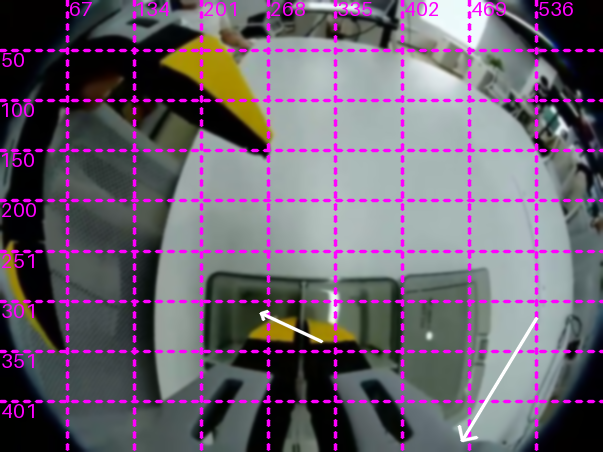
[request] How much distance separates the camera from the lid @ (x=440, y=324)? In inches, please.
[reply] That's 4.6 in.
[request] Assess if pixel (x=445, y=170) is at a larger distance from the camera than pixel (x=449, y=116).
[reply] No
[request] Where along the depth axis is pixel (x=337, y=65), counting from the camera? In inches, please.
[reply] Roughly 11.2 in from the viewpoint.
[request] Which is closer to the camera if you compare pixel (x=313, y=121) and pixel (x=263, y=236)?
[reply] That's pixel (x=263, y=236).
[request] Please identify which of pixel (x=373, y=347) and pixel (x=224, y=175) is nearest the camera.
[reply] Closer: pixel (x=373, y=347)
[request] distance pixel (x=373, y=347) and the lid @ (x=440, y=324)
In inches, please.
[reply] I'd say 2.3 in.
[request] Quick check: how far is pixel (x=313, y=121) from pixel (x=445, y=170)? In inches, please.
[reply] roughly 7.1 in
